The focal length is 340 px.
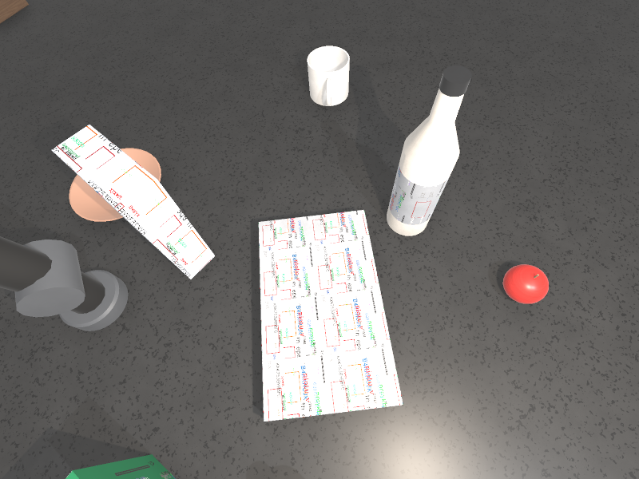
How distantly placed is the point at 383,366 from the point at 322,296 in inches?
5.22

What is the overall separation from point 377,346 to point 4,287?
48.5cm

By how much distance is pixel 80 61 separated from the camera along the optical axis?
2.963 feet

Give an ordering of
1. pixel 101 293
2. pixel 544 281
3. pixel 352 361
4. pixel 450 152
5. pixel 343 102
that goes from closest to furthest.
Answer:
pixel 450 152, pixel 352 361, pixel 544 281, pixel 101 293, pixel 343 102

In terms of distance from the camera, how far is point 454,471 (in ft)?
1.48

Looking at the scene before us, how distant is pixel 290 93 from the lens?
0.81 metres

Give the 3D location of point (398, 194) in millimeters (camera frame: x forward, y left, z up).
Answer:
(536, -126, 71)

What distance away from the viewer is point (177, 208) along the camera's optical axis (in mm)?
473

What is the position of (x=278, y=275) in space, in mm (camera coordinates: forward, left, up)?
(539, 65, -58)

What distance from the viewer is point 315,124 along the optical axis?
757 mm

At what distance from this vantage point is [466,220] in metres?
0.63

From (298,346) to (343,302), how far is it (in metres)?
0.09

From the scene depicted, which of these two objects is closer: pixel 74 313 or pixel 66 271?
pixel 66 271

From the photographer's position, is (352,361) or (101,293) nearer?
(352,361)

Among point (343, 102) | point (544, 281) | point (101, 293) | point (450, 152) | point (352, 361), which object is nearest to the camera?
point (450, 152)

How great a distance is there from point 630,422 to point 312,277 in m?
0.48

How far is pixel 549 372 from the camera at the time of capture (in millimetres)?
502

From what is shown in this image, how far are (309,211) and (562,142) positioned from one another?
545 mm

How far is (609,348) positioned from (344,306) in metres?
0.41

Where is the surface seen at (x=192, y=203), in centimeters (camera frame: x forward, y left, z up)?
(67.3, 25.3, 7.2)

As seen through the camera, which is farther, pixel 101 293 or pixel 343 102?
pixel 343 102

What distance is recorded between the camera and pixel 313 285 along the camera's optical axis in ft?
1.74

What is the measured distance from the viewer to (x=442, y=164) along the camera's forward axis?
0.45m
